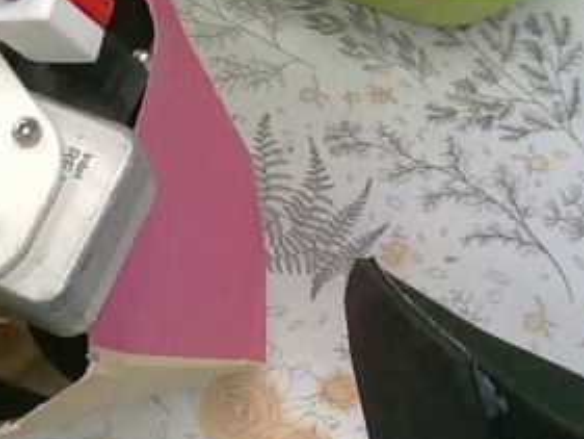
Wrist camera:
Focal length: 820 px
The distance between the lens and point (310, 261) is 18.6 in.
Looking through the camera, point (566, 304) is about 18.3 in away.
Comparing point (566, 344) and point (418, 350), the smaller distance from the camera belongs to point (418, 350).
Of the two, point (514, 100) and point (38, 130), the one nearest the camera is point (38, 130).
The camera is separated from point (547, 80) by 19.7 in.
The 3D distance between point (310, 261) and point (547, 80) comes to 6.9 in.
